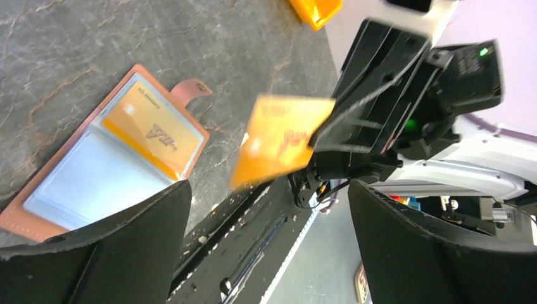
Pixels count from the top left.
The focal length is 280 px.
<question>If the camera image were mistakenly flipped horizontally, would the tan credit card seen at (144, 123) appear to the right or left of the gripper?</question>
<answer>Right.</answer>
<question>Which direction, right or left, must x grow across the image so that the tan credit card seen at (144, 123) gets a smaller x than the gold card seen at (287, 117)?</question>
<answer>Right.</answer>
